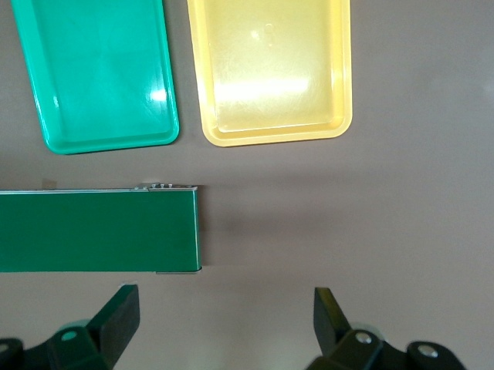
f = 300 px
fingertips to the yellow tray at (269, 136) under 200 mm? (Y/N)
N
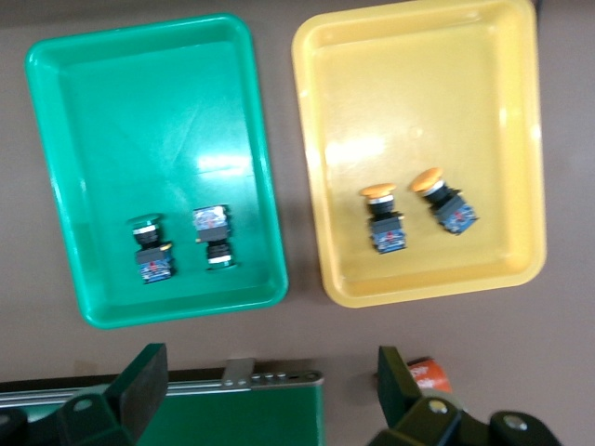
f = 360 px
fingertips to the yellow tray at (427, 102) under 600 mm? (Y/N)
Y
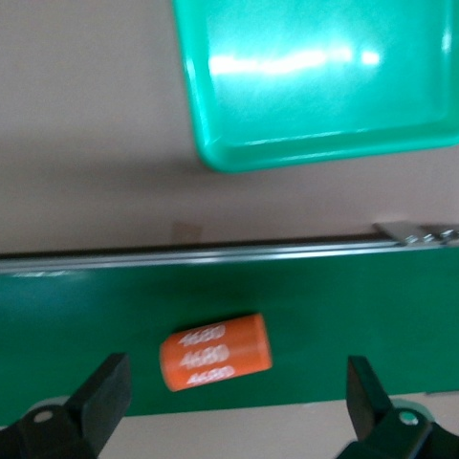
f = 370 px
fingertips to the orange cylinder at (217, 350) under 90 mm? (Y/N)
N
